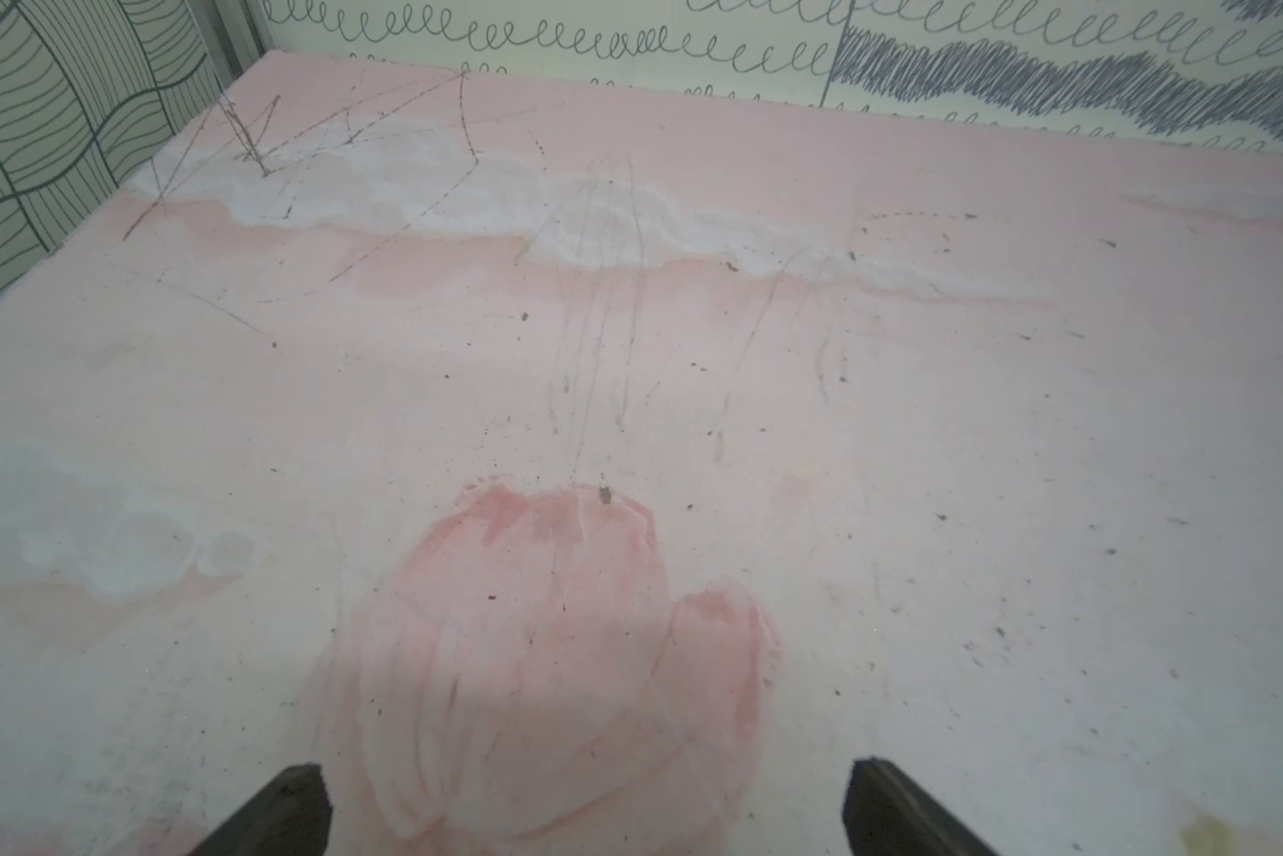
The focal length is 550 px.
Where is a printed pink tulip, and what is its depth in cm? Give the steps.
Location: (541, 669)
Opposite edges: (403, 563), (688, 839)
Size in the image = sqrt((688 - 403)^2 + (839 - 563)^2) = 397 px
Real size: about 10.2 cm
Depth = focal length * real size / size in the image = 550 * 10.2 / 397 = 14.1 cm
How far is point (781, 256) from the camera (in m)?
0.251
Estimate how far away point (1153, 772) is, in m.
0.138
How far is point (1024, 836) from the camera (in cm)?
13.0
